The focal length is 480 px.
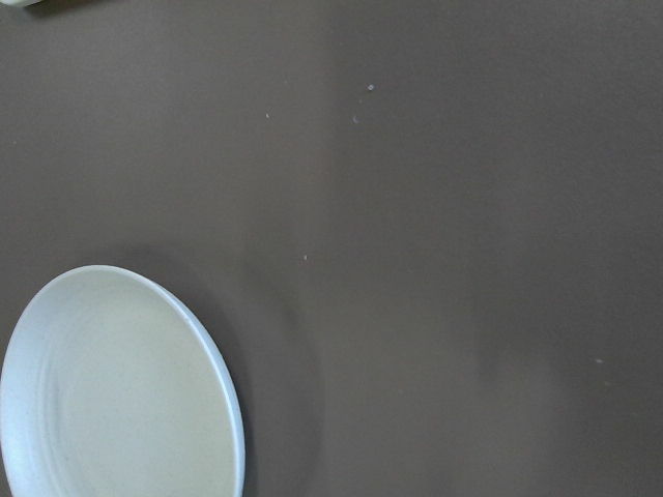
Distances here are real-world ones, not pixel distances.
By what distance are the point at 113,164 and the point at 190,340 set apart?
0.130m

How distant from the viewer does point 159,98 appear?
298mm

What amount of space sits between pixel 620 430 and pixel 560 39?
162 millimetres

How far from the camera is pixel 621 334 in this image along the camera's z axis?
0.192 metres

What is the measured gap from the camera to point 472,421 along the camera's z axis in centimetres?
21.7

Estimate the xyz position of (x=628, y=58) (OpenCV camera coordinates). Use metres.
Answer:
(0.118, -0.075, 0.190)

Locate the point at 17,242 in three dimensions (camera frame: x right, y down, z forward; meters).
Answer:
(-0.237, -0.003, 0.359)

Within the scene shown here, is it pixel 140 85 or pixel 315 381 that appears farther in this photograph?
pixel 140 85

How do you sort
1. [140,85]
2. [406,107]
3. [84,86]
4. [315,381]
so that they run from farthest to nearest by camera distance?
[84,86], [140,85], [315,381], [406,107]

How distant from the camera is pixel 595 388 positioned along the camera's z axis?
0.643ft

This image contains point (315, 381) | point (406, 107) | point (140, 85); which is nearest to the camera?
point (406, 107)

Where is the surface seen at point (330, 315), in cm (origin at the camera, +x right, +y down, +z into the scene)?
(-0.1, 3.5, 24.7)

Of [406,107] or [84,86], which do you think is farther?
[84,86]

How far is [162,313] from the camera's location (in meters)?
0.287

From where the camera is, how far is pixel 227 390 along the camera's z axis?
9.85 inches

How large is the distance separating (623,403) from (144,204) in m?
0.276

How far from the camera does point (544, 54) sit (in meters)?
0.204

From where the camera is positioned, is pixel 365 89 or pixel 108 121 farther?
pixel 108 121

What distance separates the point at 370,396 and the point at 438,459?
4.2 cm

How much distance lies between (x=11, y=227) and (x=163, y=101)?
0.170 metres

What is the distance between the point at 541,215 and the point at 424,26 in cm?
10.4

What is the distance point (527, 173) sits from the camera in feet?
0.678

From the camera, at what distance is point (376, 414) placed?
237 millimetres
